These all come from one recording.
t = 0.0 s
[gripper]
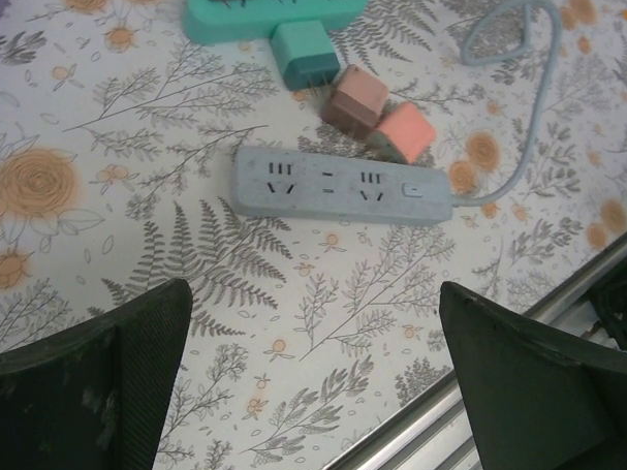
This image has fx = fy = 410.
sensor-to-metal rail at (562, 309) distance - 385 mm
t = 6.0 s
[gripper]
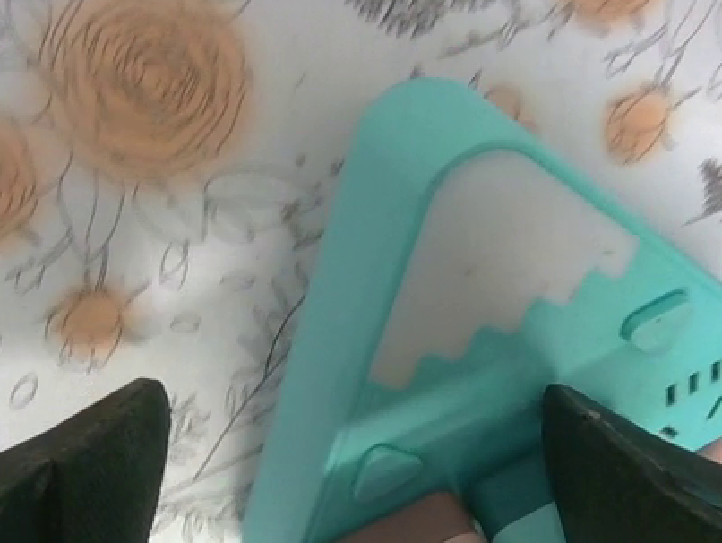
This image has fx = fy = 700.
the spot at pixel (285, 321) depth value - 170 mm
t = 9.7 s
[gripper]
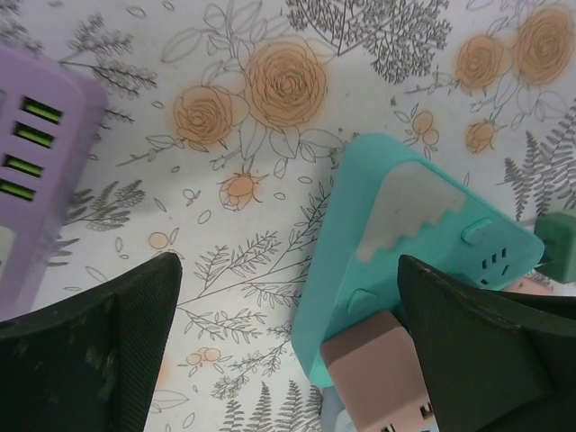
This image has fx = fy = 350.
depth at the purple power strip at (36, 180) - 128 mm
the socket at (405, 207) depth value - 149 mm
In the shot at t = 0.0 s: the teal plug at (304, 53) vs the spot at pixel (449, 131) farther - The spot at pixel (449, 131)
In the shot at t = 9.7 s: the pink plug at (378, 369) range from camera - 151 mm
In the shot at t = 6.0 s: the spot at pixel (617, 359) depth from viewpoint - 150 mm
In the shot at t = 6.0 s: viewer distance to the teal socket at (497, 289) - 127 mm
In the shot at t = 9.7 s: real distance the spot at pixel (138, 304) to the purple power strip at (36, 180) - 65 mm
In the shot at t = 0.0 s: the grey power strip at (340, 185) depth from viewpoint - 295 mm
